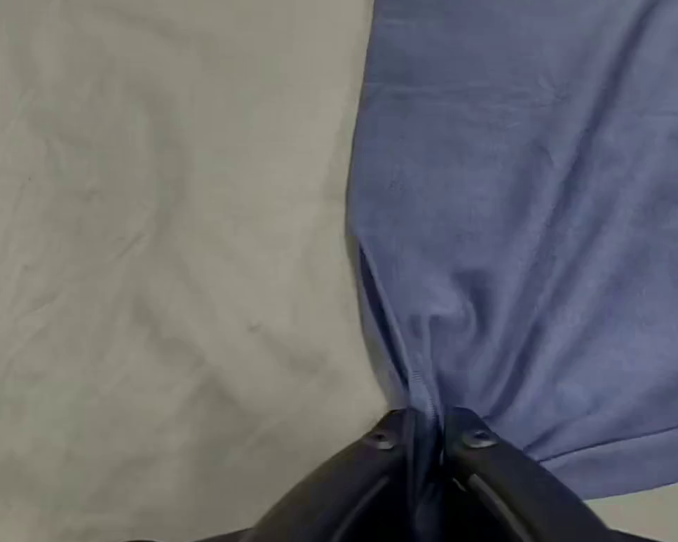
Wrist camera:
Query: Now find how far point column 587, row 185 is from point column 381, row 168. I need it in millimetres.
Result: They're about 93 millimetres apart.
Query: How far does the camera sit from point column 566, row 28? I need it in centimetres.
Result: It's roughly 18.7 centimetres from the lens.
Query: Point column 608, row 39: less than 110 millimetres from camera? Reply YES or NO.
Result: NO
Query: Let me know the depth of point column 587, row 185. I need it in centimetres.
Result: The depth is 14.9 centimetres.
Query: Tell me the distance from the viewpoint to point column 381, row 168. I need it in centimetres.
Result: Its depth is about 17.1 centimetres.
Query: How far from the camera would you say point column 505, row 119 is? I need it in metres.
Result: Somewhere near 0.161 metres.
